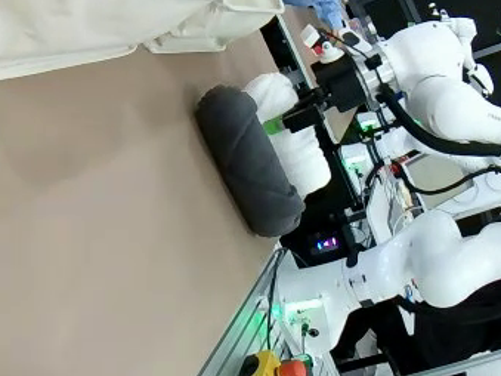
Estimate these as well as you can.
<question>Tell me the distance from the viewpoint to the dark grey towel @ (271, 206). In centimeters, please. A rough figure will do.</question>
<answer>Roughly 69 cm from the viewpoint.</answer>
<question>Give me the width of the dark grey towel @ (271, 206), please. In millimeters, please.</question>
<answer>I'd put it at 74 mm.</answer>
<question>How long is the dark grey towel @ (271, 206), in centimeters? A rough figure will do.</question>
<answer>Approximately 21 cm.</answer>
